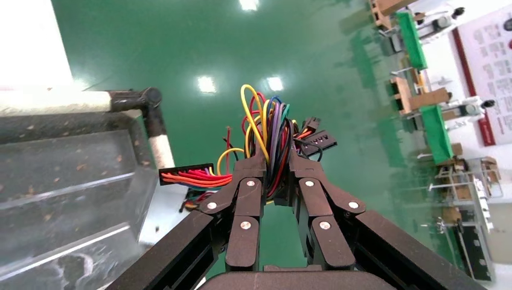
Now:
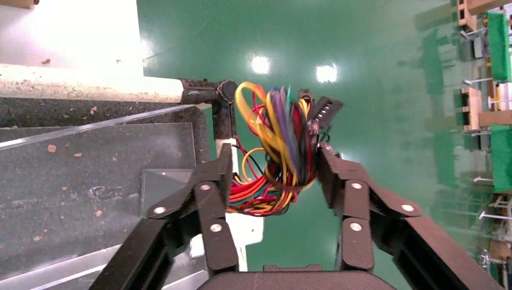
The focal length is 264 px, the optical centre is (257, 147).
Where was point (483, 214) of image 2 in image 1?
[431, 186]
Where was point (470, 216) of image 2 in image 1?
[422, 190]
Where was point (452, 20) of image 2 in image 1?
[370, 22]
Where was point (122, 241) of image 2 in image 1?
[75, 239]
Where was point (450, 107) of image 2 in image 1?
[384, 97]
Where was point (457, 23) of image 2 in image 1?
[374, 24]
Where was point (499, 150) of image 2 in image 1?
[430, 127]
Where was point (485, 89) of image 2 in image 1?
[410, 77]
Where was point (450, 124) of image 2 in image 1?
[388, 112]
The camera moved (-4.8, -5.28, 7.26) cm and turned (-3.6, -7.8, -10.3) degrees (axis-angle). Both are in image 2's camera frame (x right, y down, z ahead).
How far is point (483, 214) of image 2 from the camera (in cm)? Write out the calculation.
Same point in image 1: (431, 186)
Lens distortion: small
Corrected for the turn = (431, 186) rotated by (3.6, 7.8, 10.3) degrees = (476, 209)
Shift in x = 476 - 483 = -7 px, too small to triangulate
Depth by eye ≈ 413.4 cm
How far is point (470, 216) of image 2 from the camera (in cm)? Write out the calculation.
Same point in image 1: (422, 190)
Lens distortion: small
Corrected for the turn = (422, 190) rotated by (3.6, 7.8, 10.3) degrees = (464, 211)
Shift in x = 464 - 470 = -6 px, too small to triangulate
Depth by eye ≈ 384.0 cm
